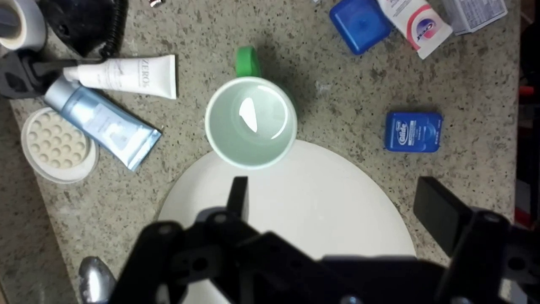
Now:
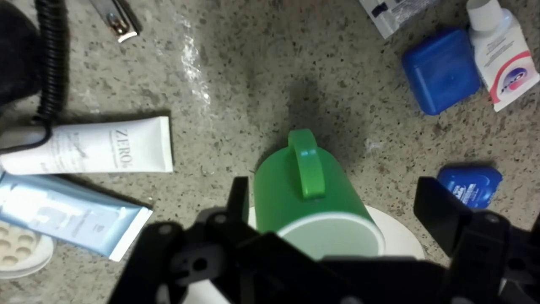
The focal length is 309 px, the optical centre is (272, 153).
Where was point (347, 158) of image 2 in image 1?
[303, 98]
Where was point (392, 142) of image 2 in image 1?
[337, 85]
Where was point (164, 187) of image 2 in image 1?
[171, 116]
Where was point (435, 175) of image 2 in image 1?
[384, 119]
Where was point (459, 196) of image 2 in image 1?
[403, 133]
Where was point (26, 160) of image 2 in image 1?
[90, 72]
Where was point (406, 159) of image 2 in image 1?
[354, 102]
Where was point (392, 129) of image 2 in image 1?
[336, 73]
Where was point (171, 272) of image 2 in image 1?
on the gripper
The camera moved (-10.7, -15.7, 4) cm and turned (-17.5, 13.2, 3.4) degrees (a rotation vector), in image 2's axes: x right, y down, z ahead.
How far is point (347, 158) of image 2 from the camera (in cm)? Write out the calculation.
In image 1: (303, 98)
Lens distortion: small
Corrected for the turn = (303, 98) rotated by (17.5, -13.2, -3.4) degrees = (224, -9)
Disparity in y = -9 - 158 = -167 px
Pixels from centre = -9 - 153 = -162 px
Depth = (focal length * move down - pixels from centre * move ahead) / disparity = (309 * (-15.7) - (-162) * 4) / (-167) = (-4851.3 - (-648)) / (-167) = -4203.3 / (-167) = 25.2 cm
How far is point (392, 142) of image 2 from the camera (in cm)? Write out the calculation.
In image 1: (337, 85)
Lens distortion: small
Corrected for the turn = (337, 85) rotated by (17.5, -13.2, -3.4) degrees = (260, -24)
Disparity in y = -24 - 142 = -166 px
Pixels from centre = -24 - 153 = -177 px
Depth = (focal length * move down - pixels from centre * move ahead) / disparity = (309 * (-15.7) - (-177) * 4) / (-166) = (-4851.3 - (-708)) / (-166) = -4143.3 / (-166) = 25.0 cm
